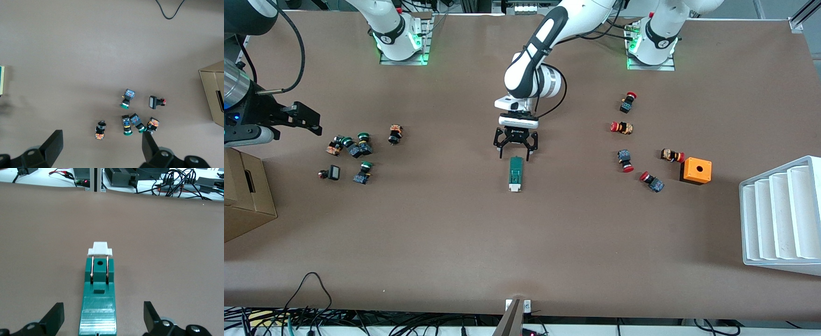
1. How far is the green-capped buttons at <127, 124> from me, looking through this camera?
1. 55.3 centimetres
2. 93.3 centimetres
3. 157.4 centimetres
1. 55.3 centimetres
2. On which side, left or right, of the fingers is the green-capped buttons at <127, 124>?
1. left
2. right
2. right
